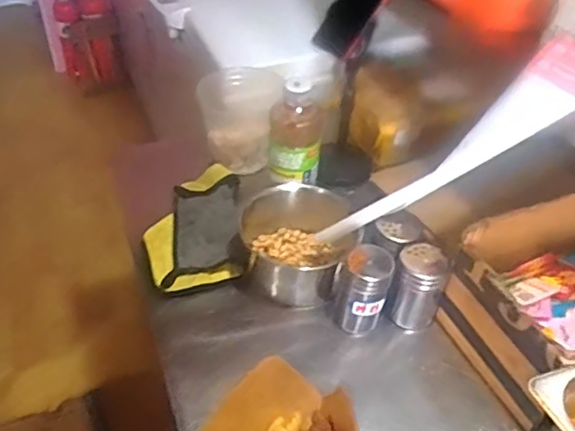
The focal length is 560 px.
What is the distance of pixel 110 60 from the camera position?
275.4cm

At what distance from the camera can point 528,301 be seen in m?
0.767

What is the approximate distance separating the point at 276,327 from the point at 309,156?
25.9cm

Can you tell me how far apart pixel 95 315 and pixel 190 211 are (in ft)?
3.247

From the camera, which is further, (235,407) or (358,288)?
(358,288)

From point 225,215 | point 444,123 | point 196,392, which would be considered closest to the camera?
point 196,392

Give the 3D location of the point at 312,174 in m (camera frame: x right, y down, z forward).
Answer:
(0.034, -0.062, 0.884)

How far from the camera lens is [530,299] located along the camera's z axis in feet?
2.552

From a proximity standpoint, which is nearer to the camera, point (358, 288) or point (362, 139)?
point (358, 288)

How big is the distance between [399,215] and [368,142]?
305 mm

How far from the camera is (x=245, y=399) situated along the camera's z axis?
62.2 cm

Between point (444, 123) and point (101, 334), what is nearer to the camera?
point (444, 123)

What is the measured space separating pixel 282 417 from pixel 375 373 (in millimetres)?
215

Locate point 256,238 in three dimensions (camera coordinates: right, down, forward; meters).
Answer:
(-0.054, 0.039, 0.910)

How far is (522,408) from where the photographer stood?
724 mm

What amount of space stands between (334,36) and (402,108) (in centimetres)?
20.7

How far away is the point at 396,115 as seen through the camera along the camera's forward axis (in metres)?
1.076

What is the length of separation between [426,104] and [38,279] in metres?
1.519

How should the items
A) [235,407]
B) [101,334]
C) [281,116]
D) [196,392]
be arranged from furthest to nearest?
[101,334], [281,116], [196,392], [235,407]

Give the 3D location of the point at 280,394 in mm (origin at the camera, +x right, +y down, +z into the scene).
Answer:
(-10, 203, 635)

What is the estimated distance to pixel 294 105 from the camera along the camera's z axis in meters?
0.819

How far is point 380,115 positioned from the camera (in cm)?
107.7

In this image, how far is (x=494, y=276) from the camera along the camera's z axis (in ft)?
2.283
